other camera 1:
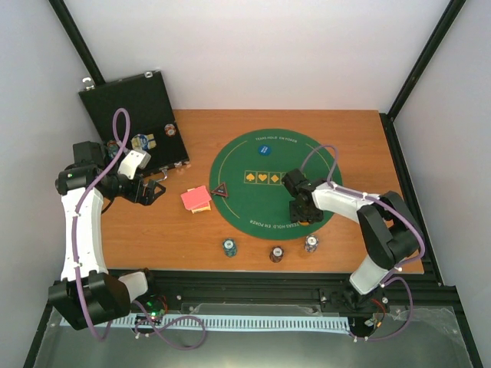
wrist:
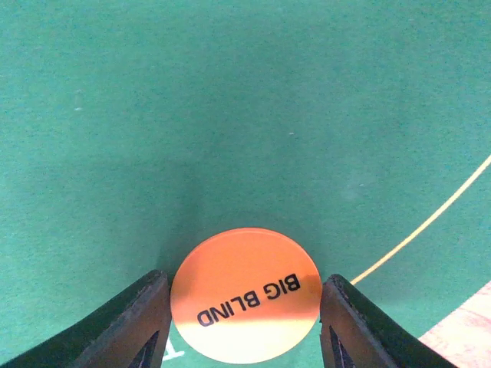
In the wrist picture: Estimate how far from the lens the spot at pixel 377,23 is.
8.4cm
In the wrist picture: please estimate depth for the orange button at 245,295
9.2cm
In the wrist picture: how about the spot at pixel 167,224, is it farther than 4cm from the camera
yep
